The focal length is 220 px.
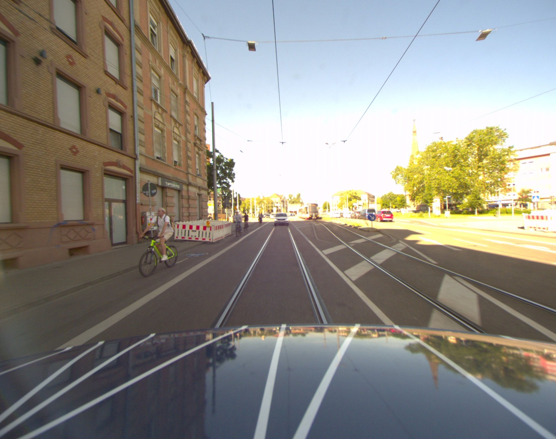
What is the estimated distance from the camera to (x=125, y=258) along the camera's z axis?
8.62m

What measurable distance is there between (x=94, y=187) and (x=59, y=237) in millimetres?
2350

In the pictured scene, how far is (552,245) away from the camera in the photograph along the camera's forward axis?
9400 millimetres

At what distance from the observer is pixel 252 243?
12.4m

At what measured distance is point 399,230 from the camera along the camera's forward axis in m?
17.3

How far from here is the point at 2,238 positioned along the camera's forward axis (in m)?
6.19

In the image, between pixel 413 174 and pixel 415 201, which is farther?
pixel 415 201

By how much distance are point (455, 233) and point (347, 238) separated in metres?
8.04

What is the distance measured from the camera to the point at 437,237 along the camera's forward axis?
1237 cm

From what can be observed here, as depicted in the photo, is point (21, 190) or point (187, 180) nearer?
point (21, 190)

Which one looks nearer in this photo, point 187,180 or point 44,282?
point 44,282

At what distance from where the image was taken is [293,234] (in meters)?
16.1

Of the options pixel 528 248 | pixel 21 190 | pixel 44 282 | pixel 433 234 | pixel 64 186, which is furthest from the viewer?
pixel 433 234

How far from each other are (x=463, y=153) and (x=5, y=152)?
60.8m

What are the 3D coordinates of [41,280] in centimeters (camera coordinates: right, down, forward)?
(-627, 161, 603)

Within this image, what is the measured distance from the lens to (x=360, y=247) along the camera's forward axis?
30.7 feet

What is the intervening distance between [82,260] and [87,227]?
130 centimetres

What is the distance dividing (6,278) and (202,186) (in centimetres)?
1496

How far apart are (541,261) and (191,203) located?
1932 cm

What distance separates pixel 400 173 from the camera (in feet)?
234

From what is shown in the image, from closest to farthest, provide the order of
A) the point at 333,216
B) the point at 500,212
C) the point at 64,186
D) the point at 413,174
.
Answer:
the point at 64,186 → the point at 333,216 → the point at 500,212 → the point at 413,174

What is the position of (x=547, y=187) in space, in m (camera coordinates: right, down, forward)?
(70.22, -8.18, 54.45)

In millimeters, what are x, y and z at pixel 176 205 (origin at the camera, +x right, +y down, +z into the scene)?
(-7505, -1088, 16401)
